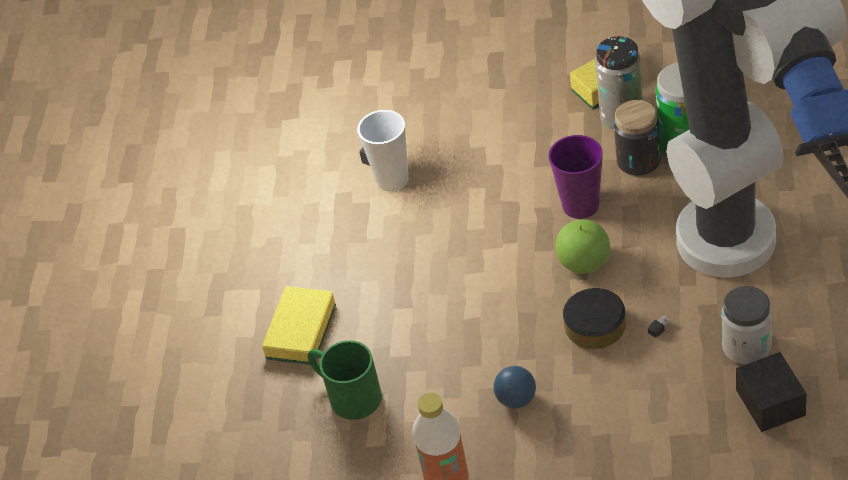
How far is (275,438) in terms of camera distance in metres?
2.392

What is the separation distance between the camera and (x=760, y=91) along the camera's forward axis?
2.703 metres

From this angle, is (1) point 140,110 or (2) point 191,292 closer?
(2) point 191,292

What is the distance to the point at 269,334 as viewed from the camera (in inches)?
97.47

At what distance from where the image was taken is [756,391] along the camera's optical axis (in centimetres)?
227.5

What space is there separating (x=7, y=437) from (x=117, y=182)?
485 millimetres

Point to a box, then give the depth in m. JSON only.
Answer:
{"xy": [771, 391], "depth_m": 2.272}

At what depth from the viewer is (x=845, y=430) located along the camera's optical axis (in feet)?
7.471

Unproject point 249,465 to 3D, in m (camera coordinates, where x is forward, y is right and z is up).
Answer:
(2.368, -0.233, -0.301)

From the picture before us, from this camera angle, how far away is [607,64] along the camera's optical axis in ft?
8.490

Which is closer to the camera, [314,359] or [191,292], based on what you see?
[314,359]

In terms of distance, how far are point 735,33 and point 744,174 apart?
212 mm

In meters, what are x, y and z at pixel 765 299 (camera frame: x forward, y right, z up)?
(2.313, 0.446, -0.078)

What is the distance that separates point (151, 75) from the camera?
9.576ft

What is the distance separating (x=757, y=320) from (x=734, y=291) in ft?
0.177

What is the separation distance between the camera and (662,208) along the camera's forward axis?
2.572 metres

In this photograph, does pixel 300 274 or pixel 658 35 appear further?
pixel 658 35

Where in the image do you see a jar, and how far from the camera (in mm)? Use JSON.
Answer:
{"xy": [637, 137], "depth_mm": 2557}

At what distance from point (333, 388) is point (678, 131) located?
25.45 inches
